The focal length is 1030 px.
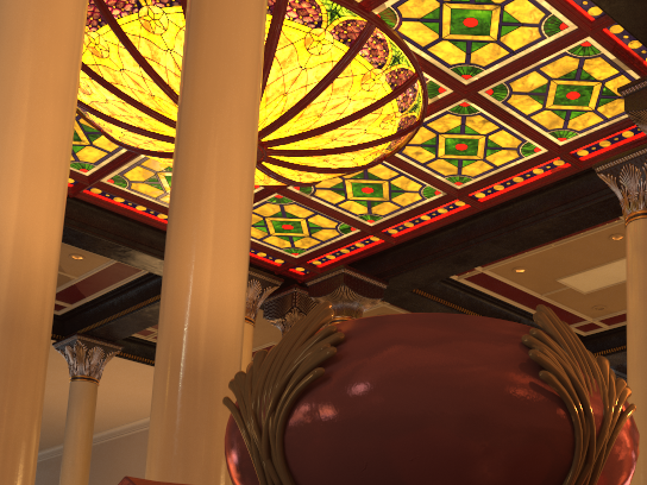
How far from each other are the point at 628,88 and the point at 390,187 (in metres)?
3.01

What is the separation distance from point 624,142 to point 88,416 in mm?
7993

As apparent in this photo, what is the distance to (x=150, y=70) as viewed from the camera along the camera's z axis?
824 centimetres

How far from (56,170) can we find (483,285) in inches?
351

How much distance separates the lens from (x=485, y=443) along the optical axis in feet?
1.96

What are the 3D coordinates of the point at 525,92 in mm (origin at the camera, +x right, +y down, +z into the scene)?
(1631, -1220, 8798)

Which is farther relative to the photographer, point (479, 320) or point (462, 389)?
point (479, 320)

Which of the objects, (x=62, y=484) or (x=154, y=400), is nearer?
(x=154, y=400)

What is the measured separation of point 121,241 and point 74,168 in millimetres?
1110

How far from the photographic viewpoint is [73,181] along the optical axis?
10.9 meters

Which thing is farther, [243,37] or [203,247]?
[243,37]

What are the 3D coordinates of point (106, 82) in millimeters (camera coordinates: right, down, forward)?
(-1594, -1126, 8538)

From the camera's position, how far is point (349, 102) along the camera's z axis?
27.7 ft

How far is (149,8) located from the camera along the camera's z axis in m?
7.92

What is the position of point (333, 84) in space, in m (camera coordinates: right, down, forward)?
(0.08, -1.14, 8.28)

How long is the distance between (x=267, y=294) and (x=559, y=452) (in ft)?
37.3

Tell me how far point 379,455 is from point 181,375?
12.4ft

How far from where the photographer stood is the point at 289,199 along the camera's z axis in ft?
35.7

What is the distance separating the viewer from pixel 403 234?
11.4 m

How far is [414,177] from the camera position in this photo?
10.3m

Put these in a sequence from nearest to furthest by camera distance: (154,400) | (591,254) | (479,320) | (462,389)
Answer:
(462,389) → (479,320) → (154,400) → (591,254)

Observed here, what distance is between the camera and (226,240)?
458 centimetres

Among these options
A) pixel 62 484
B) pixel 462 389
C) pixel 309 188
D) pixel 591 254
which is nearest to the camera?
pixel 462 389
